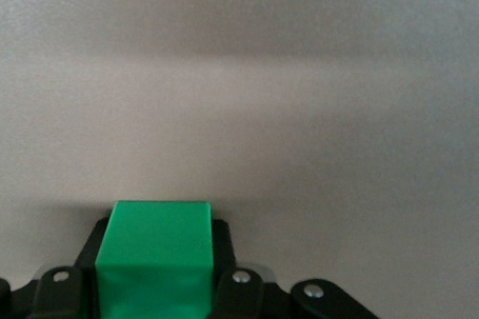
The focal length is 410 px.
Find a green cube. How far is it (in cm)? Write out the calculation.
Position in the image: (156, 274)
Edges: (96, 276), (212, 276)
Size in the image = 212 − 96 = 116 px
Real size ≈ 3.3 cm
Distance = focal length × real size ÷ size in the image = 410 × 3.3 ÷ 116 = 11.7 cm
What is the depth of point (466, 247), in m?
0.14
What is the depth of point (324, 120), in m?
0.13
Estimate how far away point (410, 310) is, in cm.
15.2
